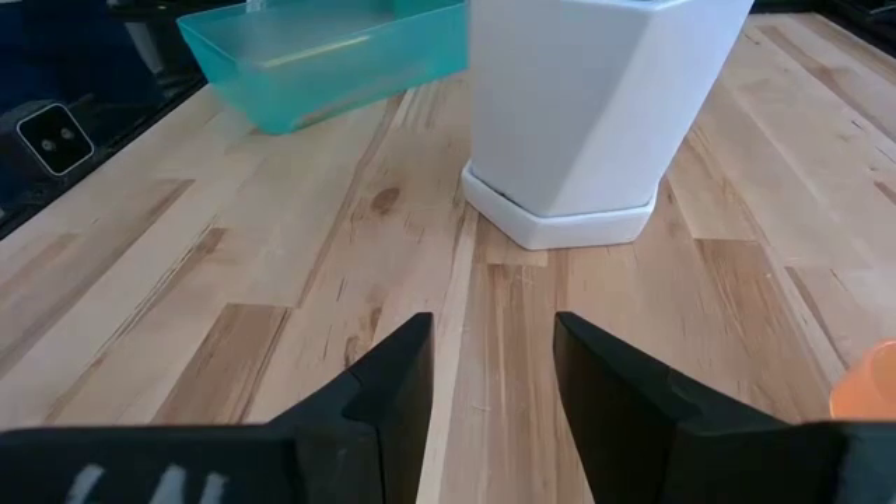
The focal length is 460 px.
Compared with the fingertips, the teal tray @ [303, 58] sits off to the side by 0.14 metres to the left.
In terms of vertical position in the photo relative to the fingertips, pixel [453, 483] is further down.
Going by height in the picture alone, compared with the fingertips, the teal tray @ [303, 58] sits higher.
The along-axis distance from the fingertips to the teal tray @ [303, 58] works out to 0.30 metres.
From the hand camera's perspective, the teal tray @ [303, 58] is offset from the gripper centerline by 0.07 metres up.
